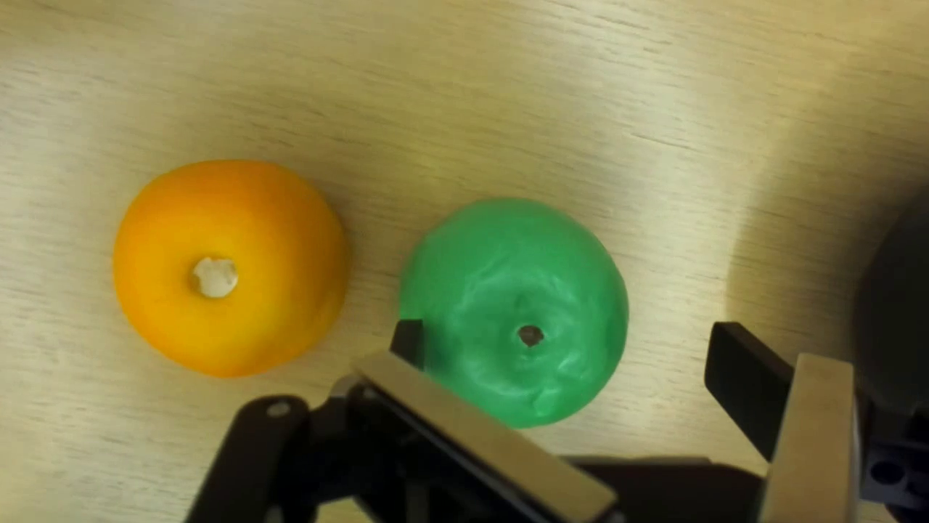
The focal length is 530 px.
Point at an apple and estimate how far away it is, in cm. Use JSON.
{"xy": [514, 290], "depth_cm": 15.6}
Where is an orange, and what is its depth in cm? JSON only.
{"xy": [228, 269], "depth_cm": 17.0}
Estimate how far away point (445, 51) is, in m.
0.214
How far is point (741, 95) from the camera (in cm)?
22.0
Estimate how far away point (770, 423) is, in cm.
13.0
